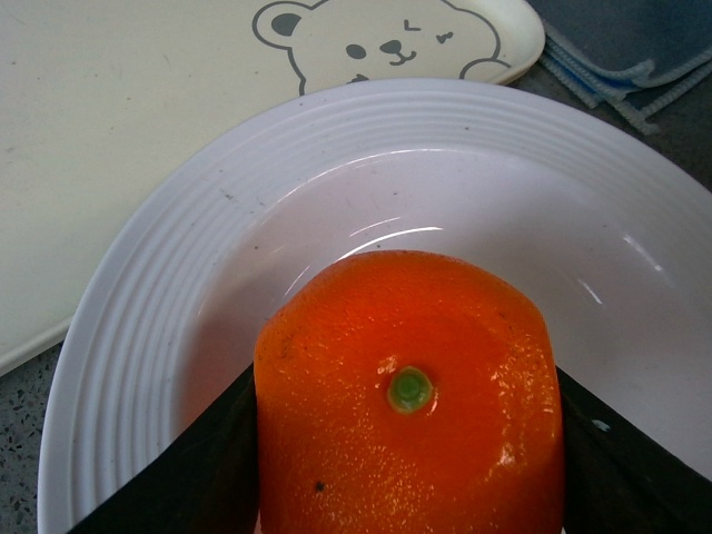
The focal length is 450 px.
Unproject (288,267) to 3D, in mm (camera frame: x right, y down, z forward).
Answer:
(-22, -2, 145)

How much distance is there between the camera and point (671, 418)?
0.135m

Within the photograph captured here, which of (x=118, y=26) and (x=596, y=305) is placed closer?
(x=596, y=305)

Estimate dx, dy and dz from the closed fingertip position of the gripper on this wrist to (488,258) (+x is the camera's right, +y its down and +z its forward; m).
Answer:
(0.038, -0.027, 0.055)

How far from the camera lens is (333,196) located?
0.149 m

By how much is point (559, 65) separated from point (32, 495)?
275 mm

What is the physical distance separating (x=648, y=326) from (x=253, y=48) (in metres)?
0.202

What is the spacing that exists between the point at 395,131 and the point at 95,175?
0.119 metres

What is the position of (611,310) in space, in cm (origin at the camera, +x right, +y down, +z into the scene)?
(8.6, 1.3, 14.8)

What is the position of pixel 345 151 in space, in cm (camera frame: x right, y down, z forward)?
(-0.3, -4.1, 14.8)

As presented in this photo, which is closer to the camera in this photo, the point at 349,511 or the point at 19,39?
the point at 349,511

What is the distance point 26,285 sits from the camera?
15.2 centimetres

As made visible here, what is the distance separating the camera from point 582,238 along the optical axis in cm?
15.1

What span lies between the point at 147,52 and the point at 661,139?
24.5cm

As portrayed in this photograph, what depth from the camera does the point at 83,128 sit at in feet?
0.602

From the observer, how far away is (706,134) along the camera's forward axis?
0.210 metres

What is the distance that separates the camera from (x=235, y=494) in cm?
7.2

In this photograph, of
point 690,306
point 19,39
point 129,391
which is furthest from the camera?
point 19,39

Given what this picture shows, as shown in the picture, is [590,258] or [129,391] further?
[590,258]

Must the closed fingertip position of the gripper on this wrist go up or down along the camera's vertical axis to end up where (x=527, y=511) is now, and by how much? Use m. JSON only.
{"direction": "down", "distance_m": 0.017}

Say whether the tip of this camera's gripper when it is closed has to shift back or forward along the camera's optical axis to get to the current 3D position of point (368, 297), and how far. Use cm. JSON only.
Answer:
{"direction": "back", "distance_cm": 2.0}

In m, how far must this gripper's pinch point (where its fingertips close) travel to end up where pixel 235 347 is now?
0.053

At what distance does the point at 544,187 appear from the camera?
153 millimetres

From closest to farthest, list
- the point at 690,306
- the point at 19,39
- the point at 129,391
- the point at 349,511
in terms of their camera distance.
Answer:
the point at 349,511 < the point at 129,391 < the point at 690,306 < the point at 19,39

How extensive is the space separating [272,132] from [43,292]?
0.095m

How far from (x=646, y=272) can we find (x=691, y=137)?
0.364 ft

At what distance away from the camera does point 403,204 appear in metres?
0.156
